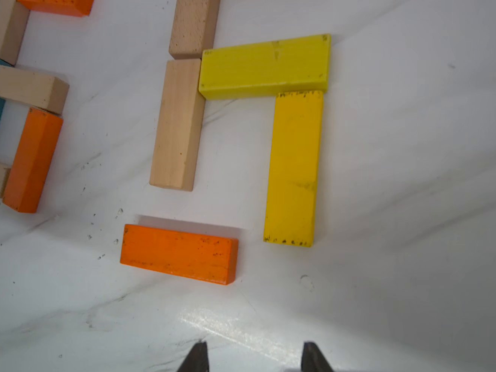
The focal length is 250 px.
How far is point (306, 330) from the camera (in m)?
0.161
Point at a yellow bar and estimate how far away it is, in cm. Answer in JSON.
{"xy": [265, 65], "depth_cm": 16.7}
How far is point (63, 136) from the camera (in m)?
0.237
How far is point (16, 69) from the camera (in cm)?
24.4
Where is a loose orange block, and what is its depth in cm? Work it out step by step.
Pixel: (179, 254)
Opposite edges: (176, 275), (182, 232)
Span in pixels = √((182 − 176)² + (275 − 232)²) = 43 px
True span ≈ 2.9 cm
Distance from the camera = focal length × true span / span in pixels = 250 × 2.9 / 43 = 16.9 cm
